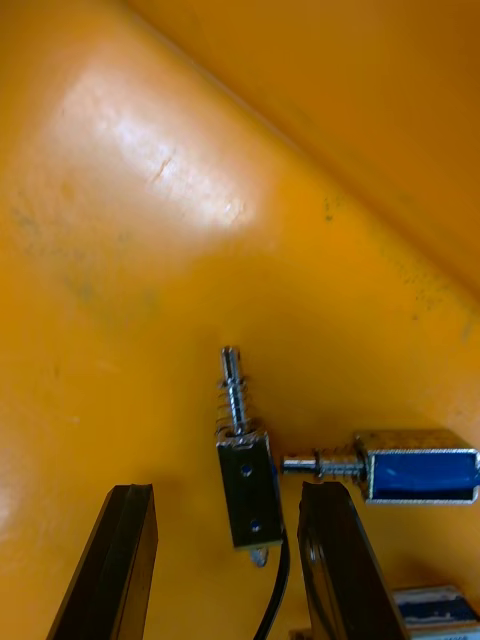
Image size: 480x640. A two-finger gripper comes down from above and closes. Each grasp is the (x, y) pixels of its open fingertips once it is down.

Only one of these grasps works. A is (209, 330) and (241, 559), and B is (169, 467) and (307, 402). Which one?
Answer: B

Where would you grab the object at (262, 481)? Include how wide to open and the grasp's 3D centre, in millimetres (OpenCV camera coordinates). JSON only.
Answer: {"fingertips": [[179, 452], [309, 430]], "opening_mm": 37, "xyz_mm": [4, 37, 110]}

